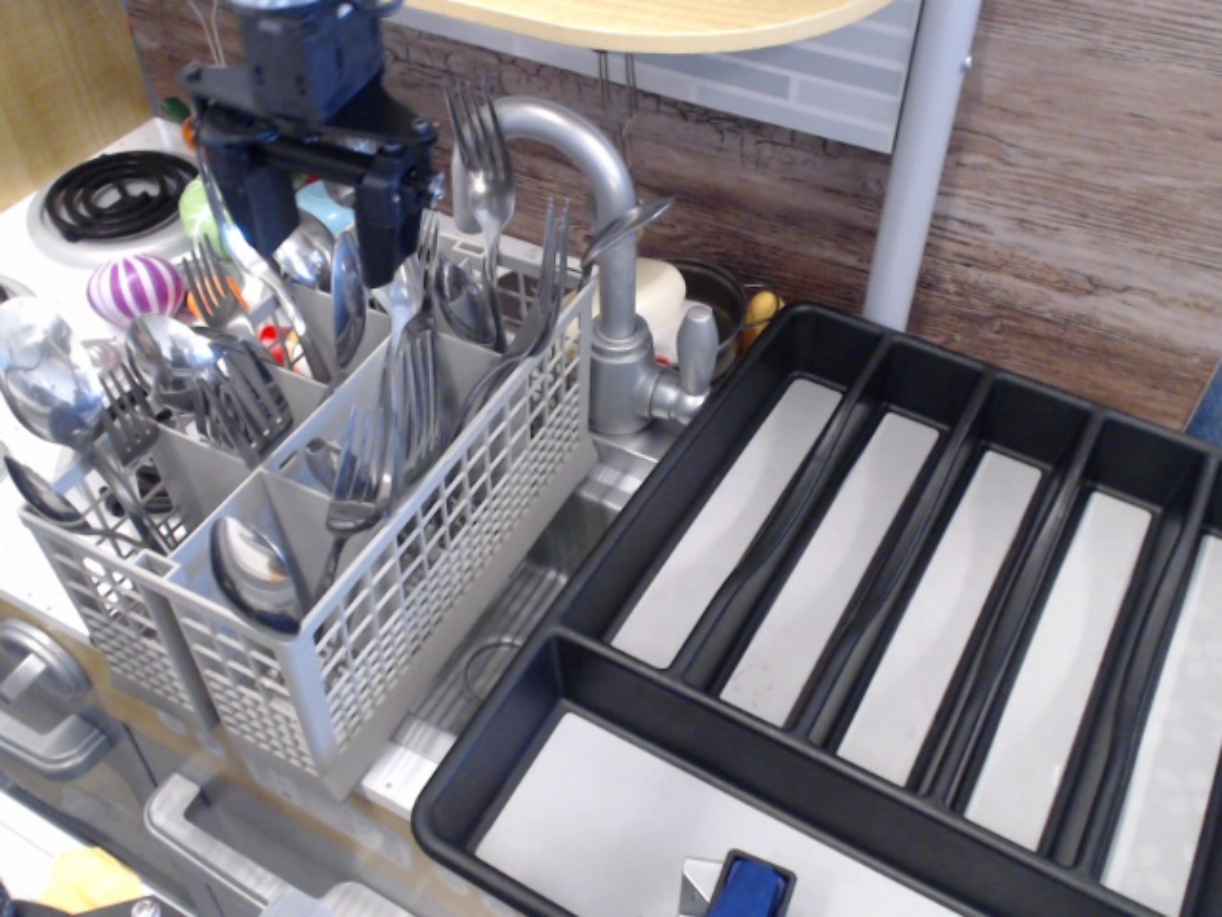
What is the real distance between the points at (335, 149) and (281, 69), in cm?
4.0
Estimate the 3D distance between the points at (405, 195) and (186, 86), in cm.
8.9
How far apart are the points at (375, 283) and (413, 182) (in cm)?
4.9
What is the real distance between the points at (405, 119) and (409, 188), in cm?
2.4
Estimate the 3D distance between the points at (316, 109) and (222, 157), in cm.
5.1
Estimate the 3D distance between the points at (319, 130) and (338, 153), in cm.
2.0
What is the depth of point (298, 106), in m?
0.402
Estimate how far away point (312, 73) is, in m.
0.390
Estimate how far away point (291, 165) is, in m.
0.431
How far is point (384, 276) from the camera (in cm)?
44.1
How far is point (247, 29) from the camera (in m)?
0.387
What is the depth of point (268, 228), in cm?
45.7
